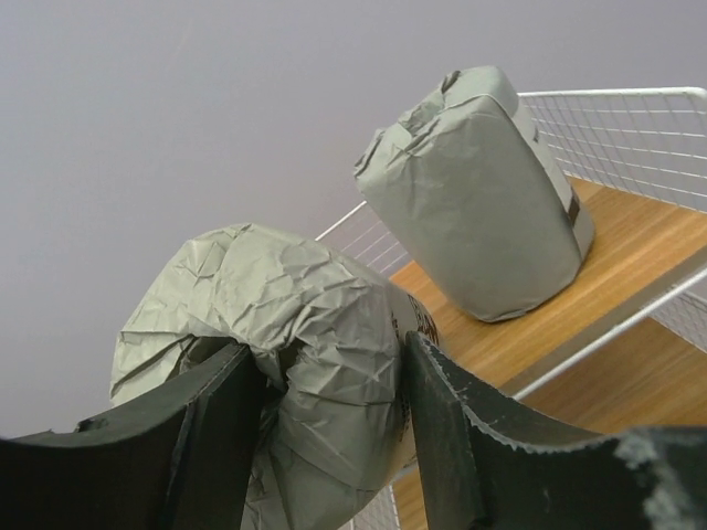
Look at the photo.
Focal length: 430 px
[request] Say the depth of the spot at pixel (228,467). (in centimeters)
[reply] about 10.1 centimeters
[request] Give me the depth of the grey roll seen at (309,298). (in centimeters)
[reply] about 11.8 centimeters
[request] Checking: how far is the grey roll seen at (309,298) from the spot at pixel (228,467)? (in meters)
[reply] about 0.046 meters
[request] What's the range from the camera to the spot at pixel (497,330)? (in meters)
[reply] about 0.240 meters
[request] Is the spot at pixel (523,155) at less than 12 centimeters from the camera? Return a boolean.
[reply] false
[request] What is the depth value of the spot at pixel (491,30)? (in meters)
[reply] about 0.369 meters
